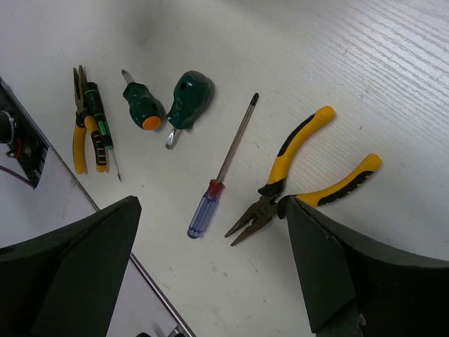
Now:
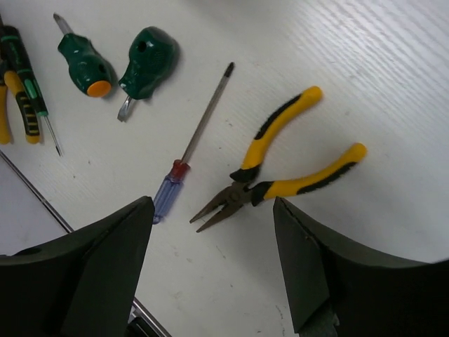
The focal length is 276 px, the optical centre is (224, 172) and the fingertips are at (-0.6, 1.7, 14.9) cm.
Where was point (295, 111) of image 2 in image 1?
[310, 129]
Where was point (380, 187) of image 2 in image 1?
[401, 195]
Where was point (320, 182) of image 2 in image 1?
[339, 192]
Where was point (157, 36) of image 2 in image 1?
[195, 77]
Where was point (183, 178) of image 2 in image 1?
[218, 195]
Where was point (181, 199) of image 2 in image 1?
[217, 216]
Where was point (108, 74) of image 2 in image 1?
[159, 111]
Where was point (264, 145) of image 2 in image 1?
[286, 161]
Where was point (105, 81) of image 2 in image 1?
[156, 117]
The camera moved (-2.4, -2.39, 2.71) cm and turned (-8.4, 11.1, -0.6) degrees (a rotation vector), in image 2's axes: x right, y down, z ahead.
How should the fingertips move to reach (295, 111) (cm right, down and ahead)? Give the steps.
Match in image 1: (310, 129)
Lens distortion: small
Without the rotation = (310, 129) rotated by (8.4, -11.1, 0.6) degrees = (256, 89)
Disparity in x = 256 - 295 = -39 px
Pixels from centre = 256 - 224 = 32 px
Depth = (focal length * move right - pixels from centre * move ahead) / disparity = (276 * (-2.4) - 32 * 2.71) / (-39) = (-662.4 - 86.72) / (-39) = -749.12 / (-39) = 19.2 cm
Right of the camera = (x - centre x) * depth / focal length = (295 - 224) * 19.2 / 276 = 4.9 cm
Down from the camera = (y - centre y) * depth / focal length = (111 - 172) * 19.2 / 276 = -4.2 cm
From the fingertips = (right, down, depth) - fingertips = (4.9, -4.2, 19.2) - (-0.6, 1.7, 14.9) = (5.5, -5.9, 4.3) cm
Is that point where the fingertips would close? no
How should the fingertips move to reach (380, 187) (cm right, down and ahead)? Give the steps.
Match in image 1: (401, 195)
Lens distortion: small
Without the rotation = (401, 195) rotated by (8.4, -11.1, 0.6) degrees = (333, 155)
Disparity in x = 333 - 380 = -47 px
Pixels from centre = 333 - 224 = 109 px
Depth = (focal length * move right - pixels from centre * move ahead) / disparity = (276 * (-2.4) - 109 * 2.71) / (-47) = (-662.4 - 295.39) / (-47) = -957.79 / (-47) = 20.4 cm
Right of the camera ≈ 11.7 cm
Down from the camera ≈ 1.1 cm
From the fingertips = (right, down, depth) - fingertips = (11.7, 1.1, 20.4) - (-0.6, 1.7, 14.9) = (12.3, -0.6, 5.5) cm
Is that point where the fingertips would close? no
